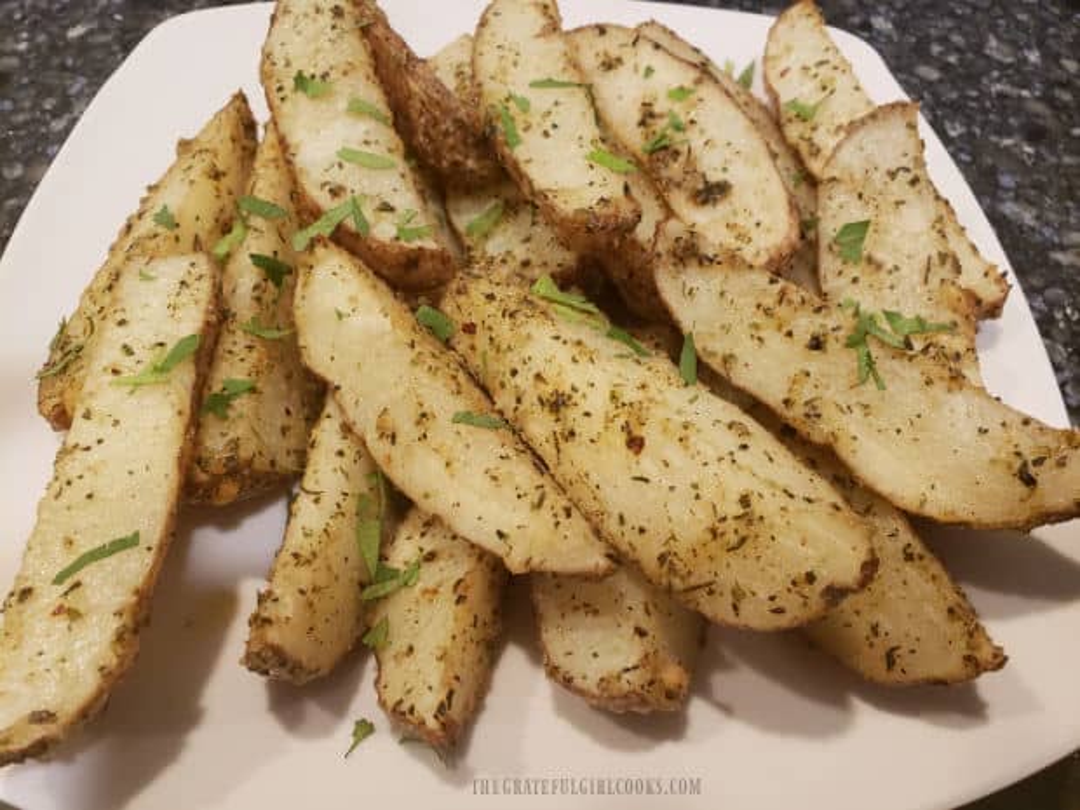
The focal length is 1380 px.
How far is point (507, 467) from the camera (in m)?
0.25
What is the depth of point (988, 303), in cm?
29.7
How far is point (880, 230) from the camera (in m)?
0.30
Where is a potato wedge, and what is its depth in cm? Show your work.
Location: (662, 465)
Edges: (446, 295), (833, 598)
Span in the image = √((833 - 446)² + (598 - 295)²) = 492 px
Real span ≈ 8.7 cm
Distance = focal length · real span / span in the image = 1380 · 8.7 / 492 = 24.4 cm
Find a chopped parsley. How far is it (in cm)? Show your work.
Location: (96, 556)
Edges: (53, 579), (138, 533)
Span in the image = √((138 - 53)² + (579 - 533)²) = 97 px
Real span ≈ 1.7 cm
Distance = focal length · real span / span in the image = 1380 · 1.7 / 97 = 24.2 cm
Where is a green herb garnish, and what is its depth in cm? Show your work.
Location: (164, 363)
Edges: (114, 384), (201, 338)
Span in the image = √((201 - 114)² + (384 - 338)²) = 98 px
Real span ≈ 1.8 cm
Distance = focal length · real span / span in the image = 1380 · 1.8 / 98 = 25.3 cm
